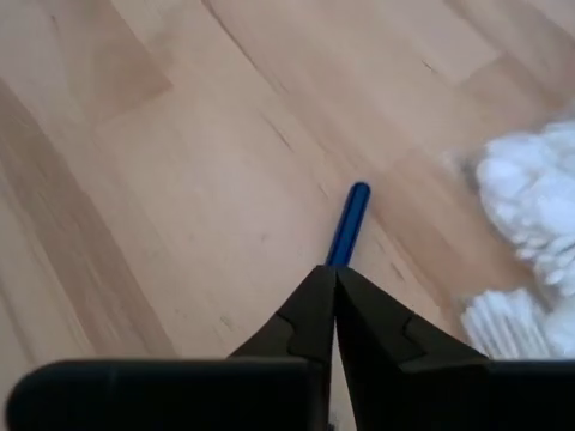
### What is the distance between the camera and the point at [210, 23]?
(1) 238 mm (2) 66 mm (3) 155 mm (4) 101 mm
(1) 238 mm

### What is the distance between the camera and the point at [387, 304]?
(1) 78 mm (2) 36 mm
(1) 78 mm

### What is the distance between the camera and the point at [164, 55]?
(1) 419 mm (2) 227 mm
(2) 227 mm

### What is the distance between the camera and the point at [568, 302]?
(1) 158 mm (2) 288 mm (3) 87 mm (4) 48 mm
(1) 158 mm

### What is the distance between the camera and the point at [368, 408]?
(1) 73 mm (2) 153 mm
(1) 73 mm

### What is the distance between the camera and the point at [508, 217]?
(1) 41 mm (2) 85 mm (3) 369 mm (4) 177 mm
(4) 177 mm

